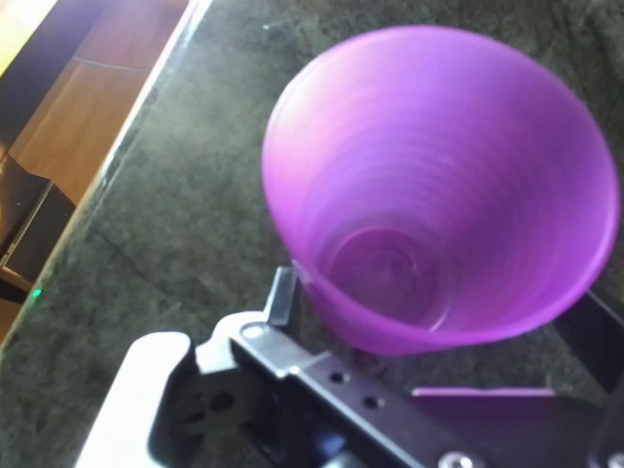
Of the surface at [614, 65] and the surface at [88, 80], which is a longer way from the camera?
=> the surface at [88, 80]
What's the z-distance of the surface at [266, 275] from the camera? Measure in inches.
=> 7.0 inches
Depth to the surface at [68, 362], please. Measure in inches.
=> 6.6 inches
What's the straight distance from the surface at [387, 406] over to the surface at [68, 362]? Measure in inches.
=> 5.0 inches
Work out how far the surface at [377, 441] is from the camera's viewpoint. Measure in inches.
=> 2.9 inches
What distance separates the surface at [377, 441] from the surface at [266, 275]? Measure in inches.
=> 4.3 inches
